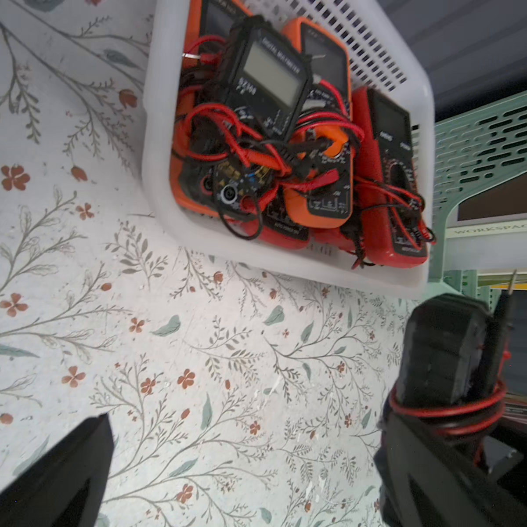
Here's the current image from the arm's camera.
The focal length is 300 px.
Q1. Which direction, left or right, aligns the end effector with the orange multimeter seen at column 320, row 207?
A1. Hmm, right.

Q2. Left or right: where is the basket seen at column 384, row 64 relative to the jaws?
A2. Looks like right.

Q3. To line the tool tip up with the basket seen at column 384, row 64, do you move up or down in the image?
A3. The gripper should go up.

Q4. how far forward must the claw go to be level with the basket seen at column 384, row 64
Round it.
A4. Approximately 0.34 metres.

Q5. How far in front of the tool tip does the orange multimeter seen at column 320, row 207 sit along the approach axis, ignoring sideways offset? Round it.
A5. About 0.20 metres.

